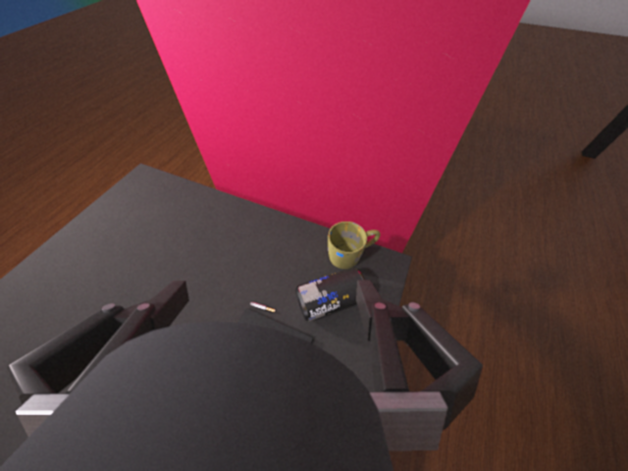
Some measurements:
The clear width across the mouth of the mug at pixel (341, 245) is 0.071 m.
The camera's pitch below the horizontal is 55 degrees.
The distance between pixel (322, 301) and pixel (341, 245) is 0.163 m.
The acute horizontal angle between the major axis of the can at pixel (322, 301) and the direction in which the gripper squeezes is 20 degrees.
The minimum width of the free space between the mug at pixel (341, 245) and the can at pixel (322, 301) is 0.014 m.
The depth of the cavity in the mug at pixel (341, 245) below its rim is 0.066 m.
